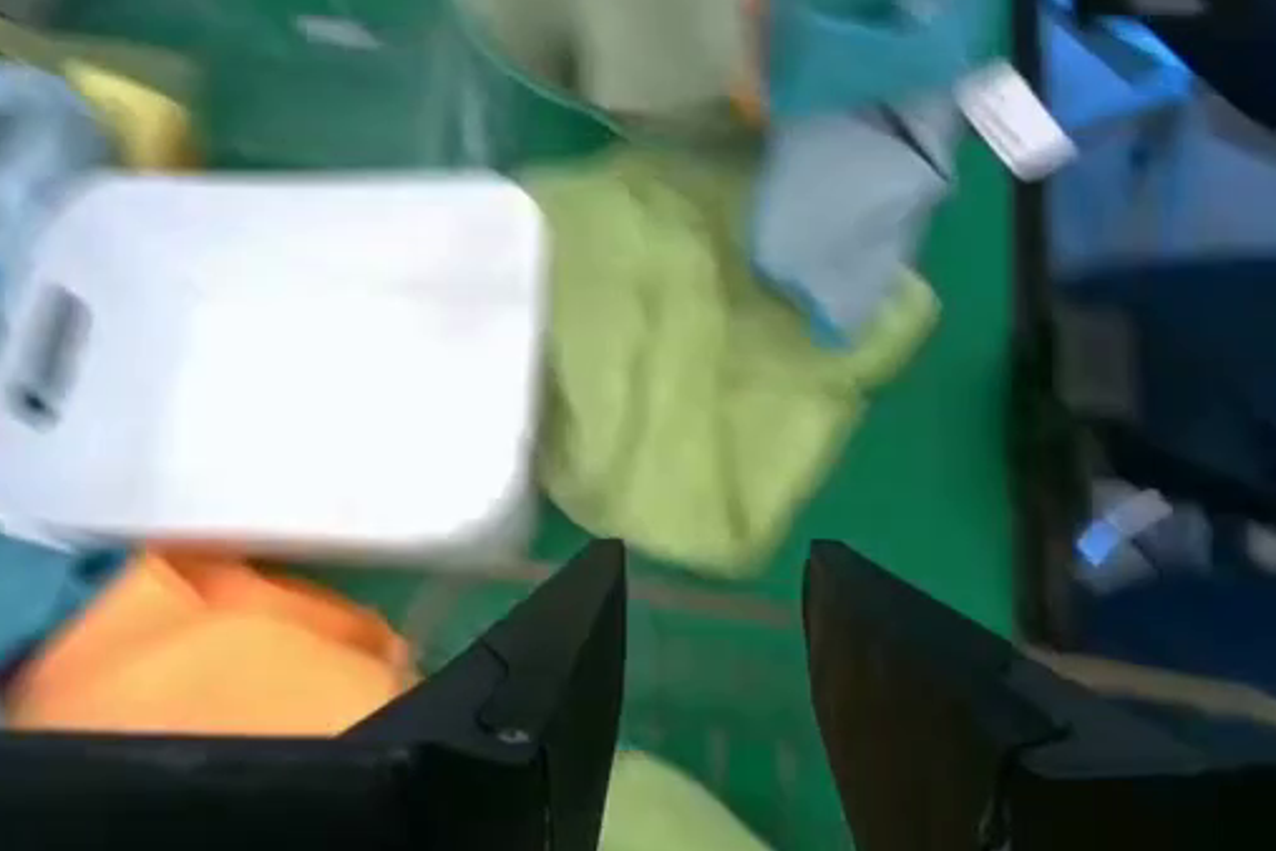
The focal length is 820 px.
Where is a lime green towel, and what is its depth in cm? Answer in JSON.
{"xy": [705, 406], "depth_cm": 32.0}
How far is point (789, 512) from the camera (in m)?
0.328
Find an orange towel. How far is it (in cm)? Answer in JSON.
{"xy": [215, 645], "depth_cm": 28.0}
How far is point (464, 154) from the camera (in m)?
0.404
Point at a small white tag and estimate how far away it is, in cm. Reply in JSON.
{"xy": [1020, 129], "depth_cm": 38.5}
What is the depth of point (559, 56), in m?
0.330
